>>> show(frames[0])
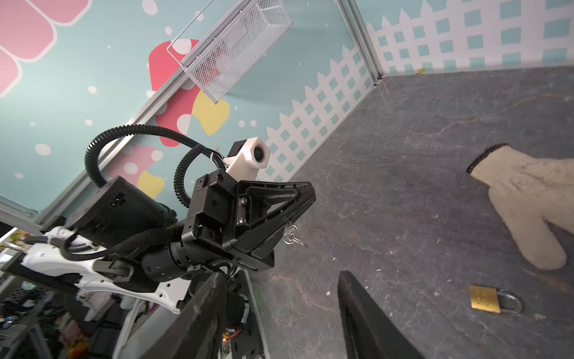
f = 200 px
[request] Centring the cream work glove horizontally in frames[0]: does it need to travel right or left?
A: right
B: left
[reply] B
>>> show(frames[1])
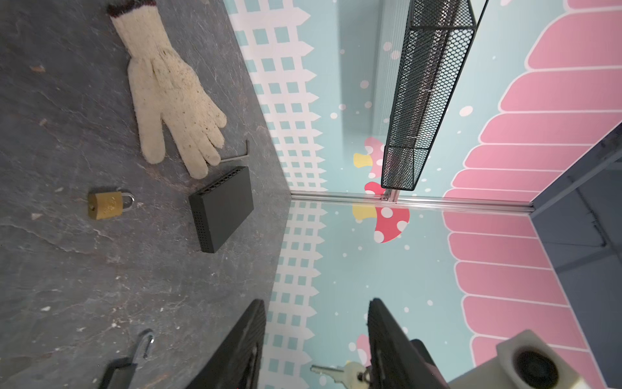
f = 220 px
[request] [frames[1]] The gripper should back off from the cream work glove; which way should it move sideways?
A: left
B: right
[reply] B
